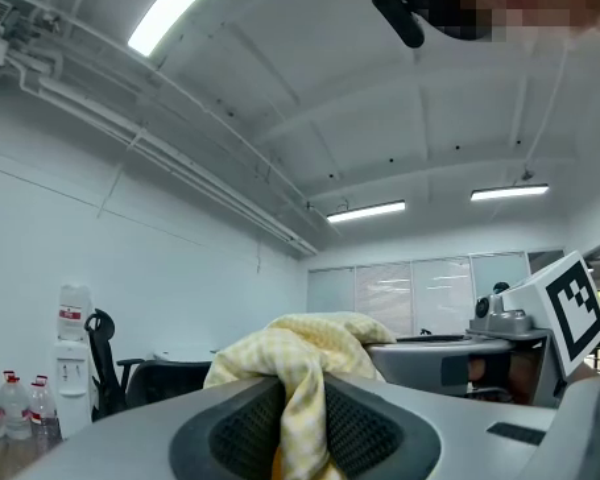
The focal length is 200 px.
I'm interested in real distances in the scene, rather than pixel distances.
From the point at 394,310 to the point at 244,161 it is 3.37 m.
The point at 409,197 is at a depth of 3.59 m.
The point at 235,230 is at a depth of 3.08 m.
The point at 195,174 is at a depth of 2.06 m.
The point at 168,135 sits 2.17 m from the camera.
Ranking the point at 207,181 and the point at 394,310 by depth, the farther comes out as the point at 394,310.
